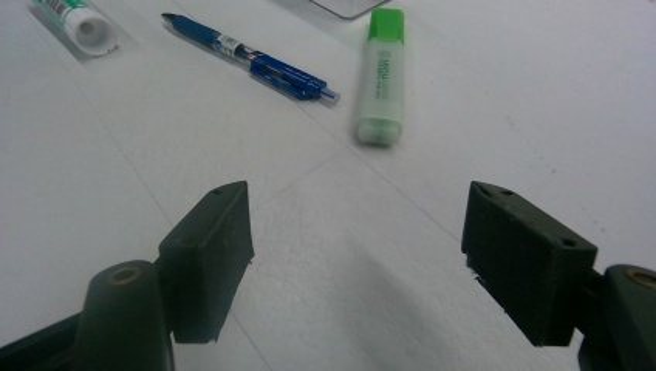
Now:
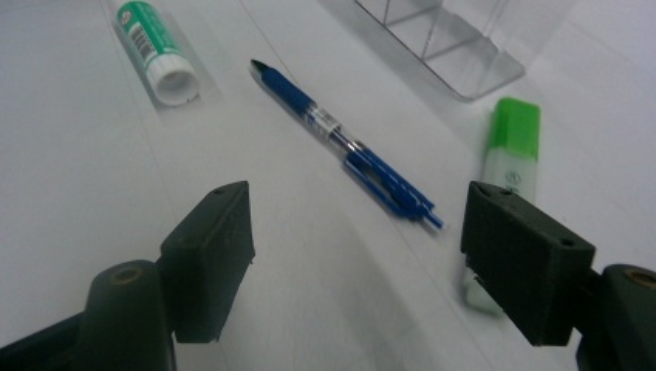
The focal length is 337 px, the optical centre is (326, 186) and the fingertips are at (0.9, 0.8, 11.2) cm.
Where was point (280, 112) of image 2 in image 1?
[194, 50]
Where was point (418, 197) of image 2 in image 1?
[312, 79]
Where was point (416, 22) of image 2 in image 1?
out of view
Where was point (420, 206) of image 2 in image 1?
[315, 86]
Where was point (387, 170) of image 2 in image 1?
[283, 65]
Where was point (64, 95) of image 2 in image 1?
out of view
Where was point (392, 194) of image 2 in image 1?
[291, 83]
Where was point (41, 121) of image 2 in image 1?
out of view
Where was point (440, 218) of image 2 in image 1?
[332, 90]
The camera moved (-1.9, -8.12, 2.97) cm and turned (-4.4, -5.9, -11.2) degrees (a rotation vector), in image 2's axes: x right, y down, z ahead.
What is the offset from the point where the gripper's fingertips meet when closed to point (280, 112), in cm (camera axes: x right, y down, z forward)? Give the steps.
Match in image 1: (194, 50)
Lens distortion: small
Corrected for the turn = (194, 50) rotated by (4.4, 5.9, 11.2) degrees = (260, 4)
Disparity in y = 4 - 112 = -108 px
Pixels from centre = 4 - 186 = -182 px
Depth = (focal length · move down - pixels from centre · move ahead) / disparity = (337 · (-8.12) - (-182) · 2.97) / (-108) = (-2736.44 - (-540.54)) / (-108) = -2195.9 / (-108) = 20.3 cm
Right of the camera = (x - centre x) · depth / focal length = (280 - 326) · 20.3 / 337 = -2.8 cm
Down from the camera = (y - centre y) · depth / focal length = (112 - 186) · 20.3 / 337 = -4.5 cm
Offset = (right, down, depth) - fingertips = (-2.8, -4.5, 20.3) - (0.9, 0.8, 11.2) = (-3.7, -5.3, 9.1) cm
If I closed now, would that point be between the fingertips? no
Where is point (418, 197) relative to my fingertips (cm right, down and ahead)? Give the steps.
Match in image 1: (312, 79)
Lens distortion: small
Corrected for the turn = (312, 79) rotated by (4.4, 5.9, 11.2) degrees = (371, 52)
Disparity in y = 52 - 197 = -145 px
Pixels from centre = 52 - 186 = -134 px
Depth = (focal length · move down - pixels from centre · move ahead) / disparity = (337 · (-8.12) - (-134) · 2.97) / (-145) = (-2736.44 - (-397.98)) / (-145) = -2338.46 / (-145) = 16.1 cm
Right of the camera = (x - centre x) · depth / focal length = (418 - 326) · 16.1 / 337 = 4.4 cm
Down from the camera = (y - centre y) · depth / focal length = (197 - 186) · 16.1 / 337 = 0.5 cm
Offset = (right, down, depth) - fingertips = (4.4, 0.5, 16.1) - (0.9, 0.8, 11.2) = (3.5, -0.3, 4.9) cm
If I closed now, would that point be between the fingertips? no
